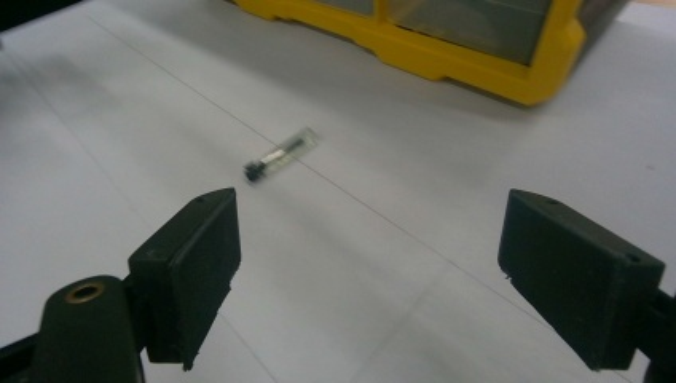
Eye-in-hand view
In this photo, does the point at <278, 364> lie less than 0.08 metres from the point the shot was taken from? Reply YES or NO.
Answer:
NO
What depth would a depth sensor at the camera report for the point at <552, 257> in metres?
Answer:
0.079
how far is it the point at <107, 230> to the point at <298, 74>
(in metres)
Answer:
0.178
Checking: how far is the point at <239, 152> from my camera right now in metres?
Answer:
0.236
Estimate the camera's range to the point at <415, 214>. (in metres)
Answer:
0.188
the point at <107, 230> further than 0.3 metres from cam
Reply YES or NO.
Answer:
NO
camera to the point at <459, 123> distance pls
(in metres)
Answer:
0.225
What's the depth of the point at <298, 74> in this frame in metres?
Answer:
0.285
